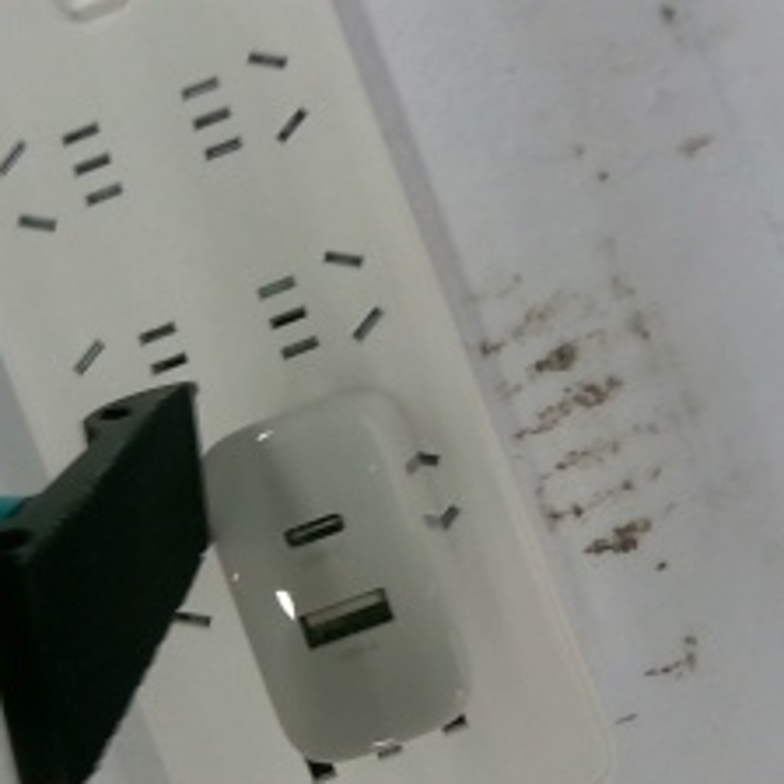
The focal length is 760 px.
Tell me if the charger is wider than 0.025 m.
yes
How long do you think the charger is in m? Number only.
0.061
